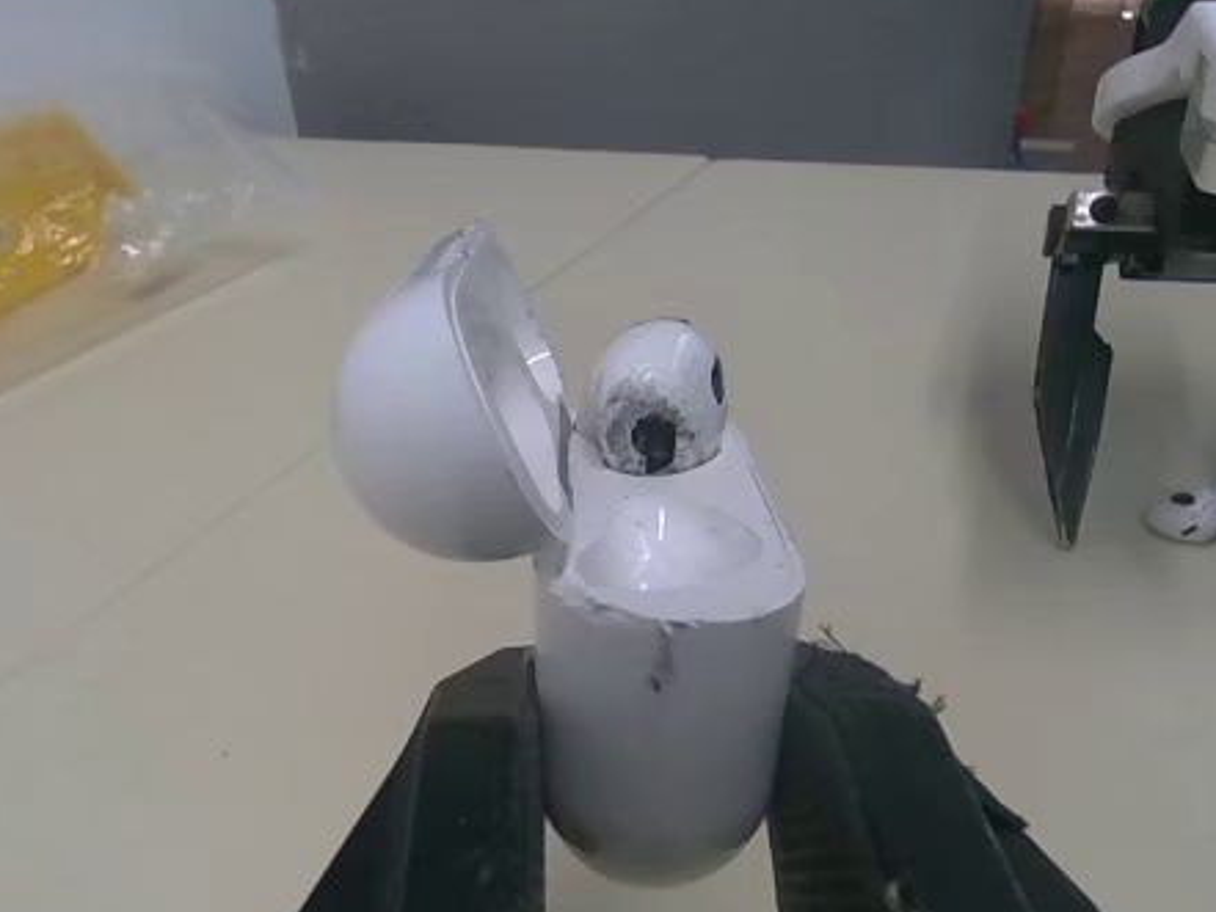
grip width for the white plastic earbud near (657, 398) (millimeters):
10
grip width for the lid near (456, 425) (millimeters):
18
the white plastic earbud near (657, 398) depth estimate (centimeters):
8
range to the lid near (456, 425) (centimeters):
7
